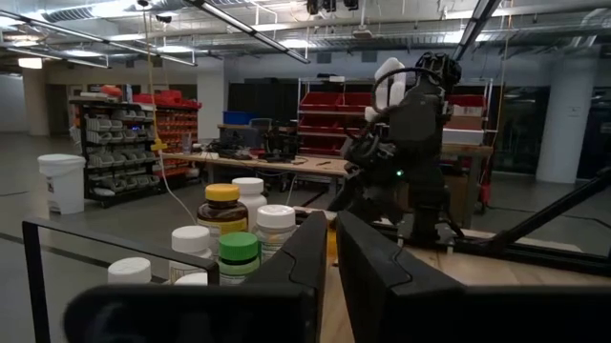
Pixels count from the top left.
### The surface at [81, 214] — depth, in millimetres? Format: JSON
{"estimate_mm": 3364}

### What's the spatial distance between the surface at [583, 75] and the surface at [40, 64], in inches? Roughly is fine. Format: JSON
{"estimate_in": 335}

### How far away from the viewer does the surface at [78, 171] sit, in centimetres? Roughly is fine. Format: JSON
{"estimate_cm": 339}

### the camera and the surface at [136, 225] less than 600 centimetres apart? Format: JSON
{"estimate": true}

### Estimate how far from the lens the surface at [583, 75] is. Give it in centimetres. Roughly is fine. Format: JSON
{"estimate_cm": 457}

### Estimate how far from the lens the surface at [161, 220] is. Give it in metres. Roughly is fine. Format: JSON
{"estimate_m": 3.36}

